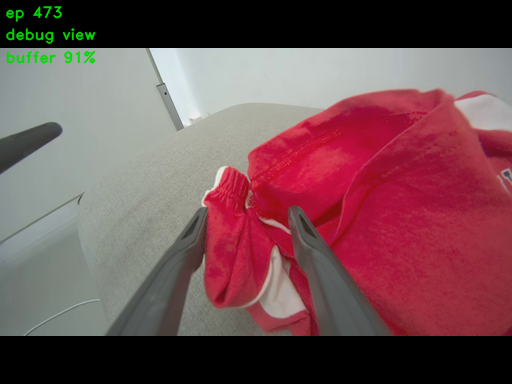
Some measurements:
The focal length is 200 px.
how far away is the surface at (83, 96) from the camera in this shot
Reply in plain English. The surface at (83, 96) has a depth from the camera of 80.3 cm.
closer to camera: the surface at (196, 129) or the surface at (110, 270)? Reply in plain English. Between the surface at (196, 129) and the surface at (110, 270), the one more in the foreground is the surface at (110, 270).
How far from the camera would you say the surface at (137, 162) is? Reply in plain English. The surface at (137, 162) is at a depth of 39.2 cm.
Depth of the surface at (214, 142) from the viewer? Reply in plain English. Measured from the camera, the surface at (214, 142) is 35.1 cm away.
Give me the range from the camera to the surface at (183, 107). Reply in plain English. From where the picture was taken, the surface at (183, 107) is about 108.5 cm away.
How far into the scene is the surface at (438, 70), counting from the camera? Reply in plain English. By my estimate, the surface at (438, 70) is 36.1 cm from the camera.
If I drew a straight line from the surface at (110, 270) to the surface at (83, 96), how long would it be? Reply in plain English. The estimated distance from the surface at (83, 96) to the surface at (110, 270) is 98.7 cm.
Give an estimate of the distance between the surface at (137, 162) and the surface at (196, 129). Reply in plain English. The surface at (196, 129) lies at a distance from the surface at (137, 162) of about 14.8 cm.
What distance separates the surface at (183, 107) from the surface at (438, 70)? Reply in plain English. The surface at (183, 107) and the surface at (438, 70) sit about 109.1 cm from each other.
